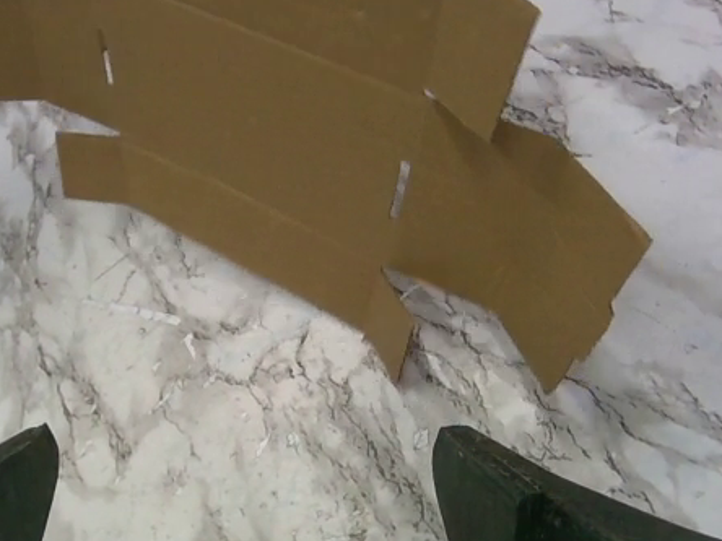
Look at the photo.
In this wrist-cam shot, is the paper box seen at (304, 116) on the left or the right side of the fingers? The answer is right.
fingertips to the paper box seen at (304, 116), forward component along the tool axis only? 7.5 in ahead.
